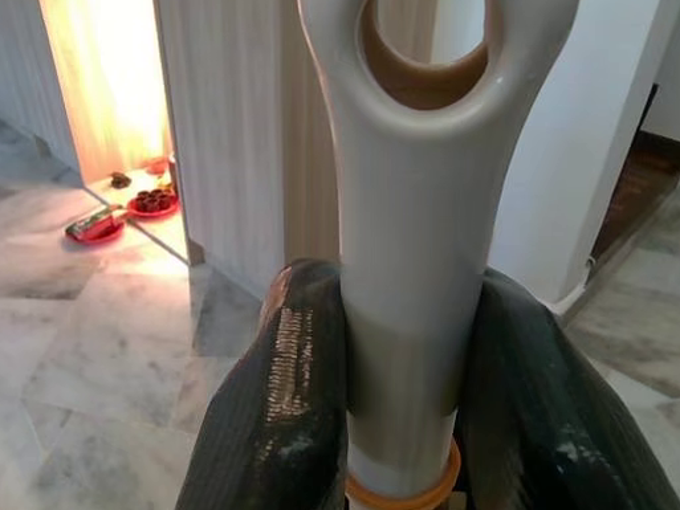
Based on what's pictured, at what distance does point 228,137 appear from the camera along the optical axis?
1.10 m

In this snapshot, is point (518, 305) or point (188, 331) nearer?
point (518, 305)

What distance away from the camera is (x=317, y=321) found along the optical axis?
0.242ft

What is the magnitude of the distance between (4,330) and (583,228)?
4.207 ft

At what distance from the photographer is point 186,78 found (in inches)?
44.55

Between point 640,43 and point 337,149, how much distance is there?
41.17 inches

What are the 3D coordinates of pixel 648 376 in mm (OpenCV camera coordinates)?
(687, 271, 1173)

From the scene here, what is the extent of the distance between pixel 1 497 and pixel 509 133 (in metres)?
1.10

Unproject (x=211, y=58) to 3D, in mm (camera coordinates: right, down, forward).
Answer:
(-245, -375, 1039)

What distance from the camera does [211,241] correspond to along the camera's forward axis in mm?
1331

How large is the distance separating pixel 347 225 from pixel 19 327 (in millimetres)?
1383

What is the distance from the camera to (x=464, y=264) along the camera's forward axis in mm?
71

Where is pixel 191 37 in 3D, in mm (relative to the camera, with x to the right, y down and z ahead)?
(-288, -424, 1059)

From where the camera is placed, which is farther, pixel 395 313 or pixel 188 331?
pixel 188 331

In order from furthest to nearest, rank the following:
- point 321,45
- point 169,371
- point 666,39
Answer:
1. point 169,371
2. point 666,39
3. point 321,45

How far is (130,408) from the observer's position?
105.8 centimetres

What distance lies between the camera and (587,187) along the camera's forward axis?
3.481 feet

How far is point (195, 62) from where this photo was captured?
1086 mm

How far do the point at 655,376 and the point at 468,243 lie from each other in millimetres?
1328

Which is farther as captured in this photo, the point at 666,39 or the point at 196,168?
the point at 196,168

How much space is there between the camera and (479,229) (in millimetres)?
70

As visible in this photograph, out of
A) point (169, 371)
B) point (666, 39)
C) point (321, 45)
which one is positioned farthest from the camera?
point (169, 371)
